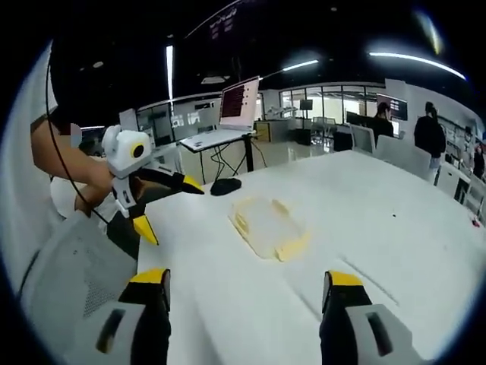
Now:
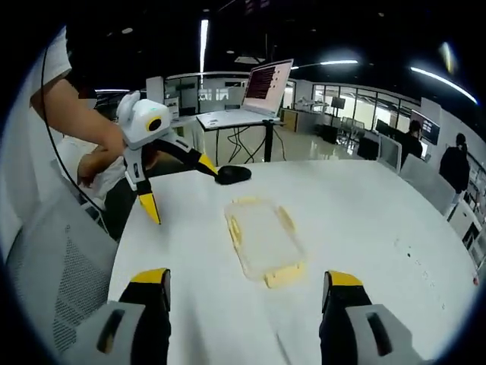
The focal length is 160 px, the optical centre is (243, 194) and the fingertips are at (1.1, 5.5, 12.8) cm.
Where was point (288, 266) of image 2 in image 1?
[292, 240]
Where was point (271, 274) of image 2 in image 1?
[279, 249]
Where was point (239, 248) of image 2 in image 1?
[248, 236]
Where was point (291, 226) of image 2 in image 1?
[286, 212]
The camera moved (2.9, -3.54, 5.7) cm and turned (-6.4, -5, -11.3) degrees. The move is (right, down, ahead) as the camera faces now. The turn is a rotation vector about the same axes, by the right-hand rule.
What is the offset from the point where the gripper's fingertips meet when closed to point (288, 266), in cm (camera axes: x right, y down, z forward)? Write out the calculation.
In image 1: (292, 240)
Lens distortion: too large to triangulate
Depth ~ 21.8 cm
Right of the camera ~ 6.8 cm
Down from the camera ~ 11.0 cm
Offset = (right, down, depth) - fingertips = (6.8, 11.0, 21.8) - (1.1, 5.5, 12.8) = (5.7, 5.5, 9.0) cm
Between the fingers? no
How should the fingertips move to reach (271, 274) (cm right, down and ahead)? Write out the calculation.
In image 1: (279, 249)
Lens distortion: too large to triangulate
Depth ~ 20.4 cm
Right of the camera ~ 3.9 cm
Down from the camera ~ 11.3 cm
Offset = (right, down, depth) - fingertips = (3.9, 11.3, 20.4) - (1.1, 5.5, 12.8) = (2.8, 5.8, 7.6) cm
Between the fingers? no
